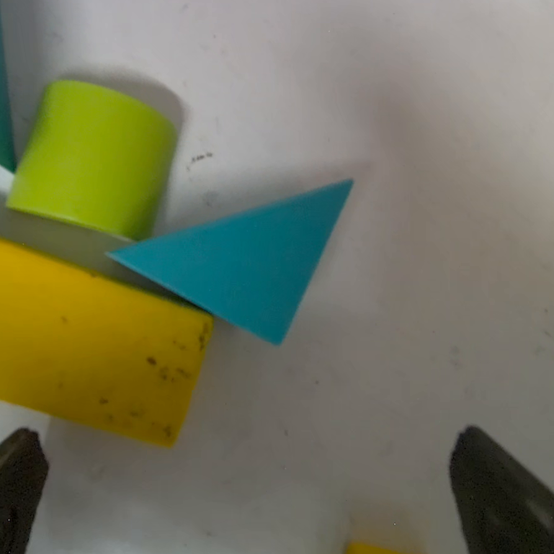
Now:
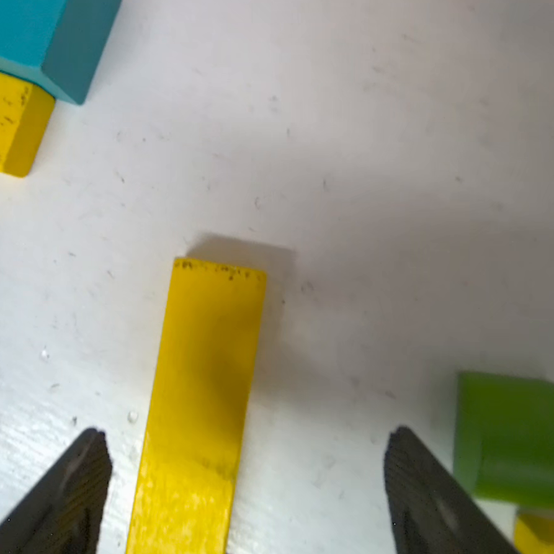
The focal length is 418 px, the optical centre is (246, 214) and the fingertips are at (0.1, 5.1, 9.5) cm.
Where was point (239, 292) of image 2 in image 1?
out of view
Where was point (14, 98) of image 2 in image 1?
[189, 341]
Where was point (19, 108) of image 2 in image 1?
[196, 354]
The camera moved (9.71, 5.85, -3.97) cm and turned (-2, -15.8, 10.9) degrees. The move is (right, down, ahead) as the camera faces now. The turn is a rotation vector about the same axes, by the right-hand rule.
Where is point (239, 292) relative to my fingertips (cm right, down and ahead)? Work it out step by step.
Match in image 1: out of view, so can't triangulate
Depth by eye ≈ 13.1 cm
Right of the camera = (x - centre x) × depth / focal length = (239 - 246) × 13.1 / 418 = -0.2 cm
Down from the camera = (y - centre y) × depth / focal length = (292 - 214) × 13.1 / 418 = 2.4 cm
Offset = (right, down, depth) - fingertips = (-0.2, 2.4, 13.1) - (0.1, 5.1, 9.5) = (-0.3, -2.7, 3.6) cm
Would closing now pinch that exact spot? no
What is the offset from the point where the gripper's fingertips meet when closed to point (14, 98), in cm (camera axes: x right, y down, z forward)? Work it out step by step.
Match in image 1: (189, 341)
Lens distortion: small
Without the rotation = (189, 341) rotated by (2, 15.8, -10.9) degrees = (328, 324)
Shift in x = 328 - 14 = 314 px
Pixels from centre = 328 - 246 = 82 px
Depth = (focal length × move right - pixels from centre × move ahead) / shift = (418 × 9.71 - 82 × (-3.97)) / 314 = (4058.78 - (-325.54)) / 314 = 4384.32 / 314 = 14.0 cm
Right of the camera ≈ -7.8 cm
Down from the camera ≈ -3.6 cm
Offset = (right, down, depth) - fingertips = (-7.8, -3.6, 14.0) - (0.1, 5.1, 9.5) = (-7.9, -8.7, 4.5) cm
Would closing now pinch that exact spot? no
